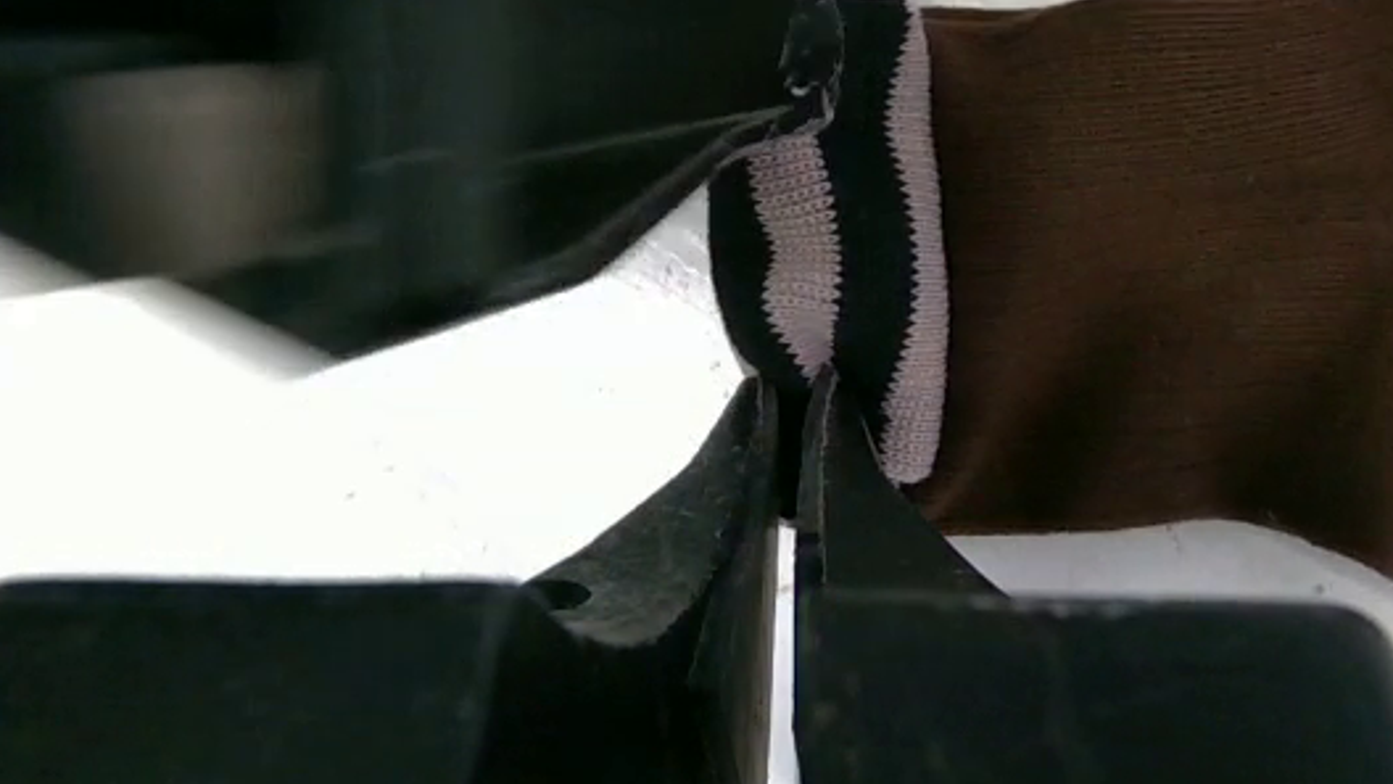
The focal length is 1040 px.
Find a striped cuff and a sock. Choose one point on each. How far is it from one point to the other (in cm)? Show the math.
Striped cuff: pixel (824, 217), depth ≈ 14.4 cm
Sock: pixel (1299, 257), depth ≈ 15.1 cm
Difference in the image plane ≈ 6.9 cm
Depth difference = 15.1 - 14.4 = 0.7 cm
Total distance = sqrt(difference in the image plane^2 + depth difference^2) = sqrt(6.9^2 + 0.7^2) = 6.9 cm
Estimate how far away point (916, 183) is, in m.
0.147
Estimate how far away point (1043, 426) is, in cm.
15.5
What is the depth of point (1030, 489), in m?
0.157
